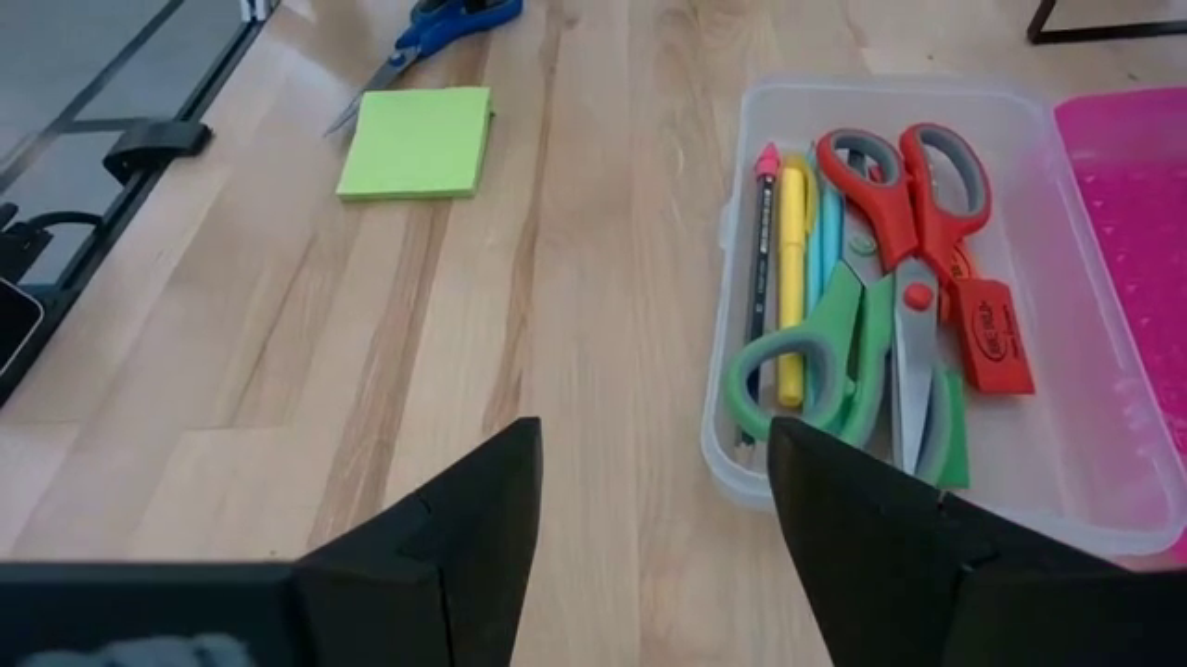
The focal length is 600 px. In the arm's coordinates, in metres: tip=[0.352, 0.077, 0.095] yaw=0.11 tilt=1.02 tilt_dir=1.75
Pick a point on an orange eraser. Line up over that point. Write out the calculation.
Orange eraser: pixel (995, 364)
Spot straight below the gripper: (667, 592)
Offset right in the picture ≈ 0.127 m
Offset up in the picture ≈ 0.073 m
Picture right, in the arm's axes = (cos(yaw), sin(yaw)) = (cos(0.11), sin(0.11)) = (0.994, 0.110)
Picture up, in the arm's axes = (-sin(yaw), cos(yaw)) = (-0.110, 0.994)
Move = offset right × picture right + offset up × picture up = 0.127 × (0.994, 0.110) + 0.073 × (-0.110, 0.994) = (0.118, 0.087) m
Target = tip + move = (0.352, 0.077) + (0.118, 0.087) = (0.470, 0.164) m
Length of the move = √(0.118² + 0.087²) = 0.147 m
Lined up before moving (within 0.02 m)? 0.147 ≥ 0.02, so no
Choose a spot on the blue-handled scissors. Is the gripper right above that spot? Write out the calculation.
Blue-handled scissors: pixel (434, 34)
Spot straight below the gripper: (667, 592)
Offset right in the picture ≈ -0.130 m
Offset up in the picture ≈ 0.359 m
Picture right, in the arm's axes = (cos(yaw), sin(yaw)) = (cos(0.11), sin(0.11)) = (0.994, 0.110)
Picture up, in the arm's axes = (-sin(yaw), cos(yaw)) = (-0.110, 0.994)
Move = offset right × picture right + offset up × picture up = -0.130 × (0.994, 0.110) + 0.359 × (-0.110, 0.994) = (-0.169, 0.343) m
Target = tip + move = (0.352, 0.077) + (-0.169, 0.343) = (0.183, 0.420) m
Length of the move = √((-0.169)² + 0.343²) = 0.382 m
Lined up (within 0.02 m)? 0.382 ≥ 0.02, so no
